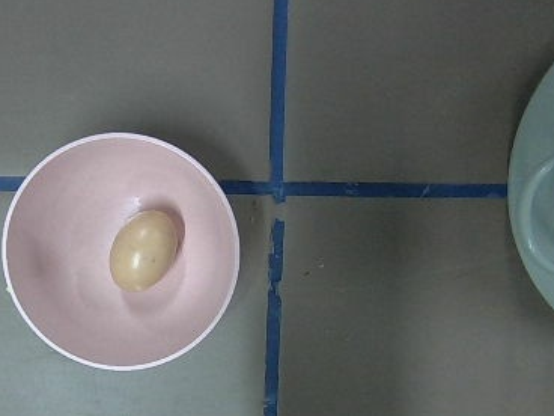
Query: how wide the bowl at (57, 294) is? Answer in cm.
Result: 15.0 centimetres or so.
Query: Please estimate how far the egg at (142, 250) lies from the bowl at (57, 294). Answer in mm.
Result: Looks like 67 millimetres.
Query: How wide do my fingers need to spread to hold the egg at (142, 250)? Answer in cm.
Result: 4.5 centimetres wide.
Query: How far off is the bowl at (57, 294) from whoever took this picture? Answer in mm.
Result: 480 millimetres or so.
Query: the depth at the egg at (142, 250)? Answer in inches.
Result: Estimated at 18.4 inches.
